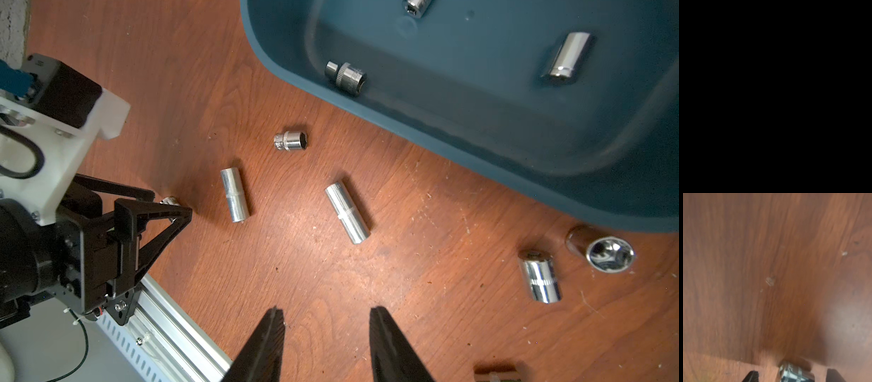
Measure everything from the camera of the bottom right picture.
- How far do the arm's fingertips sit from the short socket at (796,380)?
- 0.5 centimeters
